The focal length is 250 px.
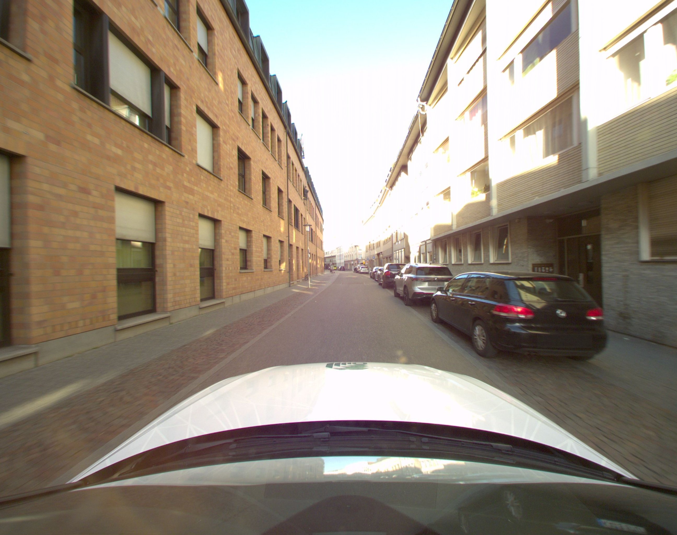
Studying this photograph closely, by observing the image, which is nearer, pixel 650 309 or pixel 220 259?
pixel 650 309

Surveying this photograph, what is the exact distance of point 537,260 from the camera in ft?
27.3

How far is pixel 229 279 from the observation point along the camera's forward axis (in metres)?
10.8

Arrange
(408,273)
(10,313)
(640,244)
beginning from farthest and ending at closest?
(408,273)
(640,244)
(10,313)

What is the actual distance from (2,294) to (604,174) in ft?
36.6

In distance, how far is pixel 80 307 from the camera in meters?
5.02

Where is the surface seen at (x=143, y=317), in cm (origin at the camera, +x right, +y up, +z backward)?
(-526, -133, -668)

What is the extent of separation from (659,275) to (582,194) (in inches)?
85.1

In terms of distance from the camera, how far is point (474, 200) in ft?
35.9

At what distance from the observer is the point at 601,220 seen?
585cm

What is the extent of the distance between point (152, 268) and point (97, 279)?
1.92 metres

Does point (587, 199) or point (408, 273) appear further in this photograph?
point (408, 273)

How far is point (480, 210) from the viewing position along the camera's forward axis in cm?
1065

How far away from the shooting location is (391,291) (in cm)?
1421

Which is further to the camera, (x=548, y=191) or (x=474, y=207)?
(x=474, y=207)

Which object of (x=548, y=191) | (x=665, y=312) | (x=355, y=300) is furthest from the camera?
(x=355, y=300)

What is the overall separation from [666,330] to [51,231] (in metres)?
11.3

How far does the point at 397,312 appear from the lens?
8.15 meters

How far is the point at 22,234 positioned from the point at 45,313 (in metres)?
1.37

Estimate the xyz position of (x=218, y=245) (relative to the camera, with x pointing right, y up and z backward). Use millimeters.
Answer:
(-5075, 823, -10310)

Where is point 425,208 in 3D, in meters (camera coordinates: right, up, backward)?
(5.99, 4.15, -18.45)

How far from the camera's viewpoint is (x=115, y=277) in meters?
5.73

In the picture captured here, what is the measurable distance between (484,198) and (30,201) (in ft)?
41.9
